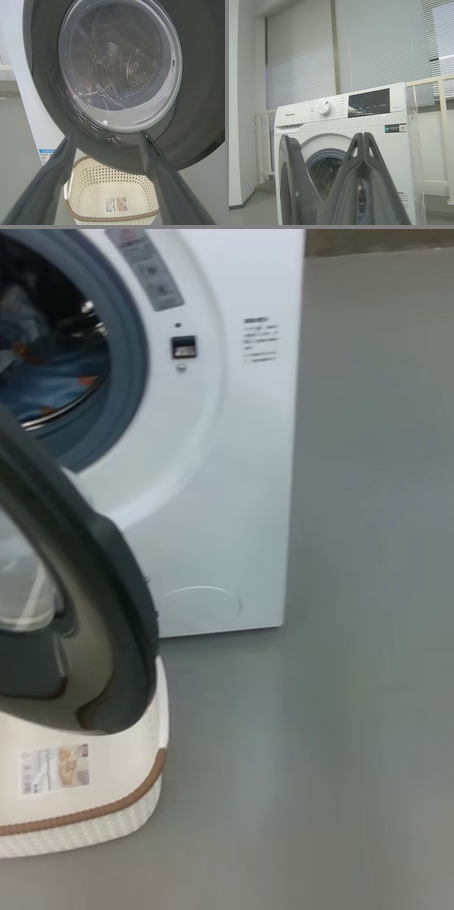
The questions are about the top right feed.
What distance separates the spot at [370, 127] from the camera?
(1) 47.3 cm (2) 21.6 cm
(1)
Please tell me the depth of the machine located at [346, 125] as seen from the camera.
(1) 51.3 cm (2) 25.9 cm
(1)
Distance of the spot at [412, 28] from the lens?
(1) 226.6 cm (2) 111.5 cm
(2)
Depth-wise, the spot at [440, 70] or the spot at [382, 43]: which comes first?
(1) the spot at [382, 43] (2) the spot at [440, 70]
(2)
